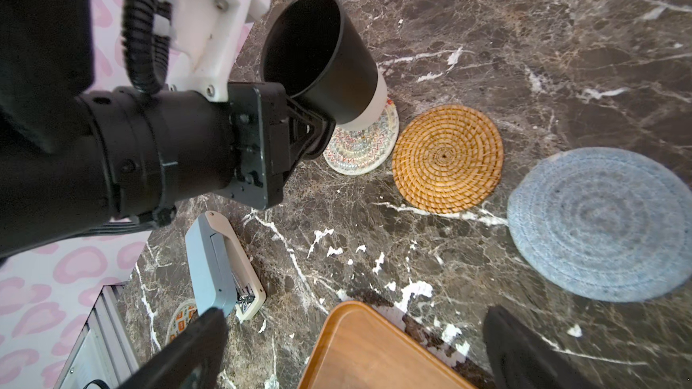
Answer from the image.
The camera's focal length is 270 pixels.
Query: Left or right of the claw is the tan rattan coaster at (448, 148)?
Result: Right.
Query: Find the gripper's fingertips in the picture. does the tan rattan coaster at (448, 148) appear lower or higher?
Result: Higher.
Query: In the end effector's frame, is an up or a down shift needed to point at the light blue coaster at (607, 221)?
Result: Down.
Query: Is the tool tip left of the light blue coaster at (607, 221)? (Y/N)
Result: Y.
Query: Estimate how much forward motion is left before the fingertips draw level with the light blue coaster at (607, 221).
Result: Approximately 0.093 m.
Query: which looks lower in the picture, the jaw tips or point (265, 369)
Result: Point (265, 369).
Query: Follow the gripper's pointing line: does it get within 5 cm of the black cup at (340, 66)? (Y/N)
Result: N.
